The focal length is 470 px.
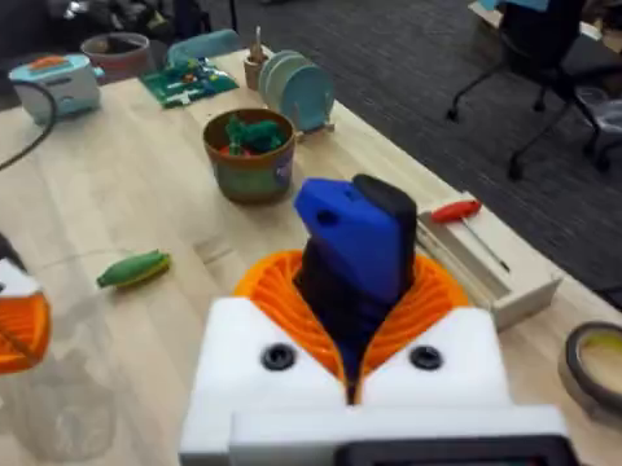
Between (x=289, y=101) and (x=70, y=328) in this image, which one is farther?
(x=289, y=101)

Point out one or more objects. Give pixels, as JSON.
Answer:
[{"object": "blue screwdriver", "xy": [357, 240]}]

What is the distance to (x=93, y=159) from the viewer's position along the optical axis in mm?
838

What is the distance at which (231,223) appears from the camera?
719 millimetres

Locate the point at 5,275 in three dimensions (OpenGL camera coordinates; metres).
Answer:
(-0.259, -0.036, -0.420)

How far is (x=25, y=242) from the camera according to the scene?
698 mm

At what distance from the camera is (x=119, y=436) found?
0.50 metres

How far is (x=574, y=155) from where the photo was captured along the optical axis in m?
2.26

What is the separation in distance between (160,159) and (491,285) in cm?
58.0

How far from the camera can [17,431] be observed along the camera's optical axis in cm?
50.7

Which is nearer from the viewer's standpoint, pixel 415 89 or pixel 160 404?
pixel 160 404

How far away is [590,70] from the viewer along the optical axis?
1.96m

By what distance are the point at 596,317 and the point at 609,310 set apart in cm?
2.4

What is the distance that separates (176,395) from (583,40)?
7.927 feet

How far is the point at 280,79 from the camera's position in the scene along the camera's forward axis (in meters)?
0.84

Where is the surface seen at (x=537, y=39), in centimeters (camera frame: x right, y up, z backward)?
(91.3, 78.4, -185.2)

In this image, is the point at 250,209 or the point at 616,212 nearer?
the point at 250,209

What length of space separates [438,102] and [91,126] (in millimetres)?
2150
